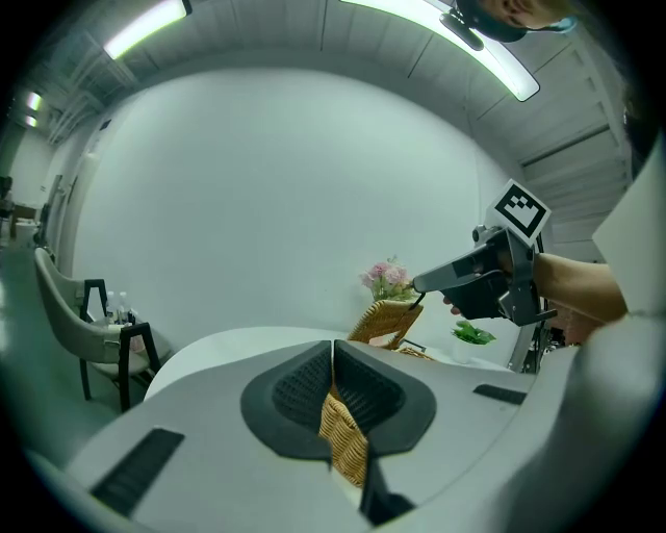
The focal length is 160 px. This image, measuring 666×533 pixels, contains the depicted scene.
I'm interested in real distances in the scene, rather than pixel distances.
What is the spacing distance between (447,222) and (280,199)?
842 mm

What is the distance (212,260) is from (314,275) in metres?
0.446

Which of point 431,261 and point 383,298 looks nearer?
point 383,298

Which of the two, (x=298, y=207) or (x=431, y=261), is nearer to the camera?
(x=298, y=207)

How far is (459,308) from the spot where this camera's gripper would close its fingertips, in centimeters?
18.1

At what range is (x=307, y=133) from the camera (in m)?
0.633

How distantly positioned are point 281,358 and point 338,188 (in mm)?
688

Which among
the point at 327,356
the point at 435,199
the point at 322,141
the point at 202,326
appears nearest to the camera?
the point at 327,356

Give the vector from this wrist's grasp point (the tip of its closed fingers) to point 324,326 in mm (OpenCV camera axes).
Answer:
(-44, 204, 520)

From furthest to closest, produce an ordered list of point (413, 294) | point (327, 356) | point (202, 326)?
point (202, 326) → point (413, 294) → point (327, 356)

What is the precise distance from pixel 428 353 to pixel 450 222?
67.2 centimetres

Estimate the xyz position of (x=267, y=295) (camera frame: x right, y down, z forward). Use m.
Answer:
(-0.262, 0.123, 0.605)

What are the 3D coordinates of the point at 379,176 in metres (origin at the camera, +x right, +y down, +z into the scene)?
(0.219, -0.416, 0.671)

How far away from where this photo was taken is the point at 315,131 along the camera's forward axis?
2.094 ft

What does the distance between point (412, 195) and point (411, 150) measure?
28.7 centimetres

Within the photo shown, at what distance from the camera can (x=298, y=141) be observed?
627mm

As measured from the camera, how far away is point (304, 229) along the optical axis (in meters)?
0.626

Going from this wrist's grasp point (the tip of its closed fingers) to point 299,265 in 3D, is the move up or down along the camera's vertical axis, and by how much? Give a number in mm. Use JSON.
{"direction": "up", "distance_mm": 48}

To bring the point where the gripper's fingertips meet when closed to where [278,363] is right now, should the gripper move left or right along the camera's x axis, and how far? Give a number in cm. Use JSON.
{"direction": "left", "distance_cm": 3.5}

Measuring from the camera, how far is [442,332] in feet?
2.320

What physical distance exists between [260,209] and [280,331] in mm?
484

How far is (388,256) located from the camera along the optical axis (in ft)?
2.194

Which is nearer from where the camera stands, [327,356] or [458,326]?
[327,356]

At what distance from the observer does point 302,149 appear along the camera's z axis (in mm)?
629

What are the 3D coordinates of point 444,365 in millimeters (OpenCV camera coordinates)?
(54, 49, 59)

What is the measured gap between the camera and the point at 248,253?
59.8 cm

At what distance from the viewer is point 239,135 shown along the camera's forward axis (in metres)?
0.594
